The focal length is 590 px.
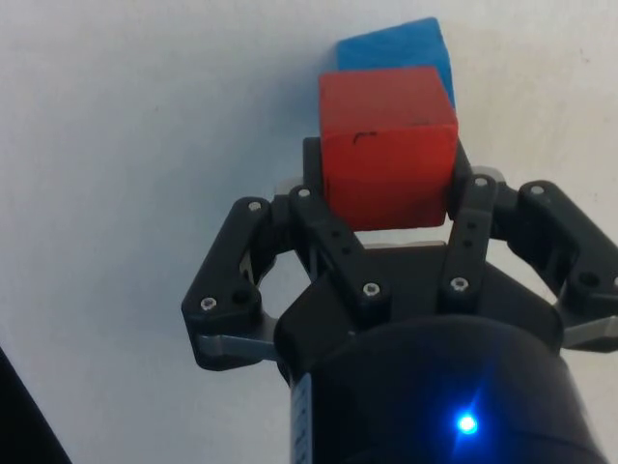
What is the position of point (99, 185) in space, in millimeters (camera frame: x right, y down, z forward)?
(-125, -34, 351)

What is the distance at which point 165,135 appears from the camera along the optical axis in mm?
327

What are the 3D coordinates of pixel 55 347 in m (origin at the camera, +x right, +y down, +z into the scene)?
(-0.196, 0.080, 0.454)

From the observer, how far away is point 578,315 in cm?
14.7

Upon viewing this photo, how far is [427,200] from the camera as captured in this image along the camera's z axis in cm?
20.1

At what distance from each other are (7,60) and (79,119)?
1.73 inches

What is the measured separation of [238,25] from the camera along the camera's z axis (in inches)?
11.26

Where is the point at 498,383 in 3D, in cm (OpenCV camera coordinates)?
(3.4, 2.6, 10.8)

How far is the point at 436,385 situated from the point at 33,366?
444mm

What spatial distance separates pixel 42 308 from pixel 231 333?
321 millimetres

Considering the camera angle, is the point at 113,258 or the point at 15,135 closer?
the point at 15,135

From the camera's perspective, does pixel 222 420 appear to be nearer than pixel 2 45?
No

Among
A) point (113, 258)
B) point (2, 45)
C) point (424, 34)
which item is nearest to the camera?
point (424, 34)

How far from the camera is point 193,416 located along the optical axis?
0.51m

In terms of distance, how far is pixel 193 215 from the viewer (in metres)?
0.36

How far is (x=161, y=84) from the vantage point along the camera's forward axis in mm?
307

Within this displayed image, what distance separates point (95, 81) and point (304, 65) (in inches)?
4.31

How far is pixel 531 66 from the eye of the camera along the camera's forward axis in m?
0.30

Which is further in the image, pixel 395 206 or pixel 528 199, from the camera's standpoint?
pixel 395 206

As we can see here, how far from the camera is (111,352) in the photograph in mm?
456

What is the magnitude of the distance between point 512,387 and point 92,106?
27.8cm

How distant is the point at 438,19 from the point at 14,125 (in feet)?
0.76

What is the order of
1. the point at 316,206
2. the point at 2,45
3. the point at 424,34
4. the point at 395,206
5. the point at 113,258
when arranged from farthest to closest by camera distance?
1. the point at 113,258
2. the point at 2,45
3. the point at 424,34
4. the point at 395,206
5. the point at 316,206
